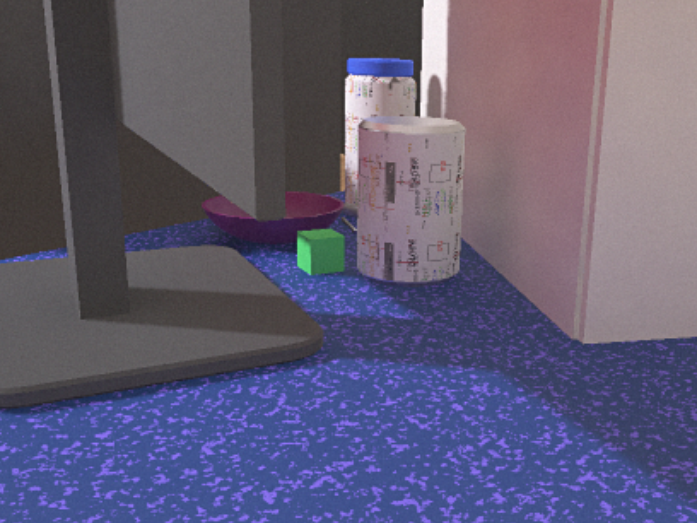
Input: Distance, the cube @ (320, 252) to pixel (532, 298) in inches?
Output: Around 6.1 inches.
Input: If I'm looking through this camera, how far away is the can @ (409, 199) in inches?
Output: Close to 20.4 inches.
Input: If I drew a straight line from the bowl @ (275, 229) to the can @ (409, 199), how long would it be in inches?
Output: They're about 5.5 inches apart.
Input: I want to know how far the monitor @ (187, 82) is from the camera. In inches, please.
Output: Around 10.6 inches.
Input: From this vantage point, how far off is pixel (516, 265) in inches?
Output: 21.0 inches, roughly.
